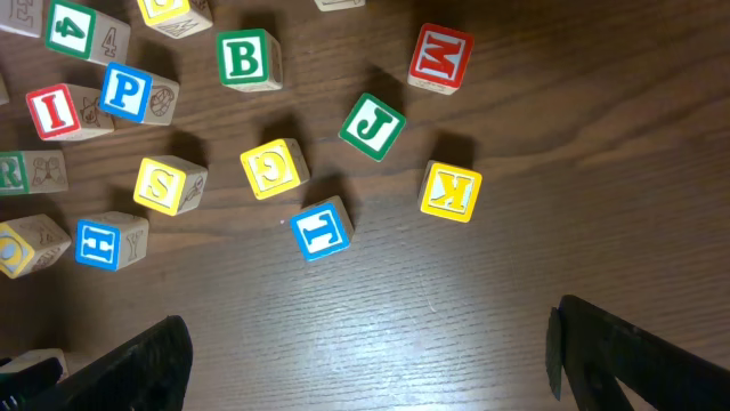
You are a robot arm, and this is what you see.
Query: From the camera's perspective, should a hand pushing the wooden block at column 34, row 240 sideways toward the gripper start on its right or left side?
[1] left
[2] right
Result: [1] left
Query: Which way, right or left in the camera's view, would the wooden block at column 34, row 240 move if kicked on the side turned toward the wooden cube at column 171, row 180?
[1] right
[2] left
Result: [2] left
Query: Relative to the wooden cube at column 171, row 180, which way, left or right in the camera view, is the gripper's sideways misalignment?
[1] left
[2] right
Result: [2] right
